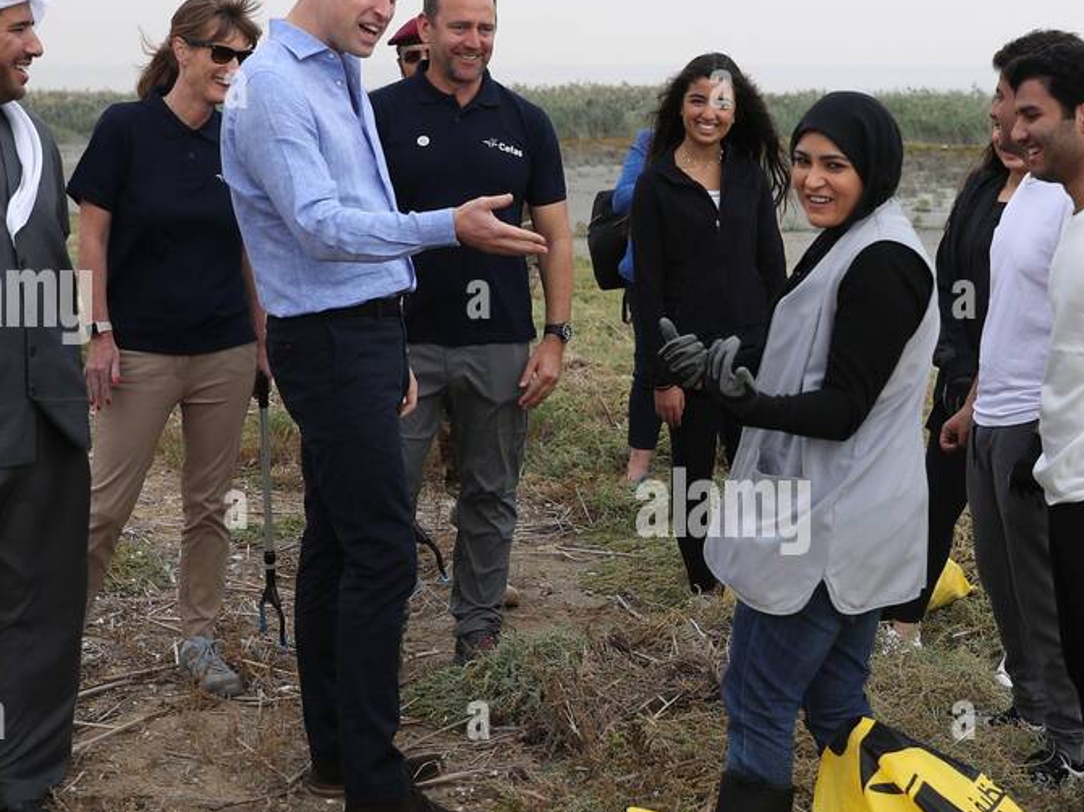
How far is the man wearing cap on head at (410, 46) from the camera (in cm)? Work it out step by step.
Endpoints: (407, 19), (410, 77)
Real size ~ 18.7 cm
Size in the image = sqrt((410 - 407)**2 + (77 - 19)**2) = 58 px
Focal length ~ 1750 px
Depth = focal length * real size / size in the image = 1750 * 18.7 / 58 = 564.2 cm
